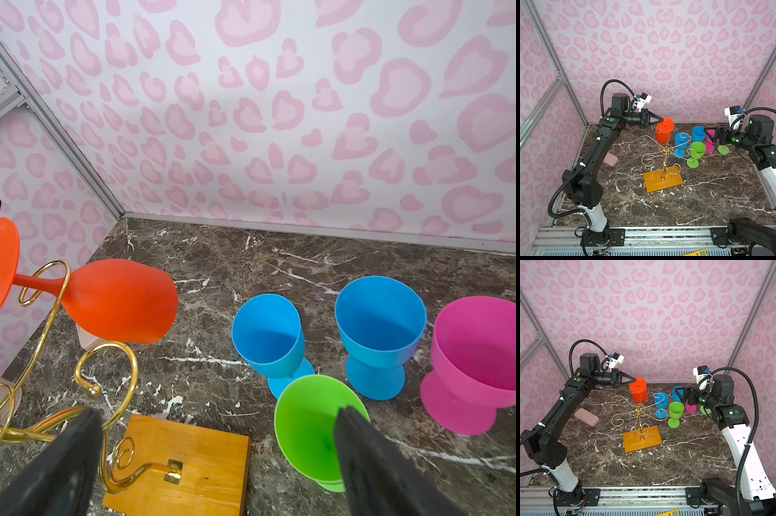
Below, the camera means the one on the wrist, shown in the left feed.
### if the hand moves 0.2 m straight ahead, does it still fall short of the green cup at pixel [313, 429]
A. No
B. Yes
A.

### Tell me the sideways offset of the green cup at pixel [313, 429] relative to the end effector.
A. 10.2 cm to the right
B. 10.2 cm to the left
A.

